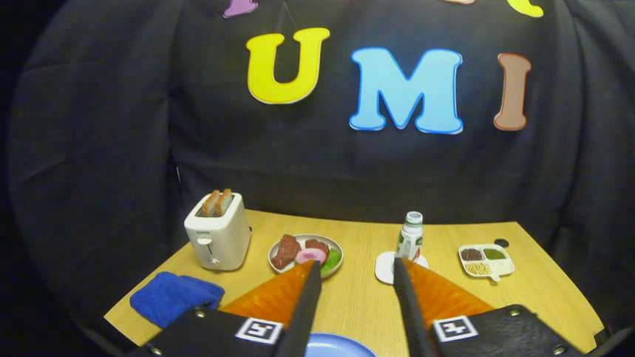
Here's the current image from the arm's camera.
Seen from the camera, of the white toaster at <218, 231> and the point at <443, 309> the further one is the white toaster at <218, 231>.
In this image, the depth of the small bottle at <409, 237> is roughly 48.8 cm.
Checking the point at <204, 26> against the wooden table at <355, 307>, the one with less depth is the wooden table at <355, 307>.
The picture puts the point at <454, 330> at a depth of 5.8 cm.
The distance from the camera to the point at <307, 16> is 65.1 cm.
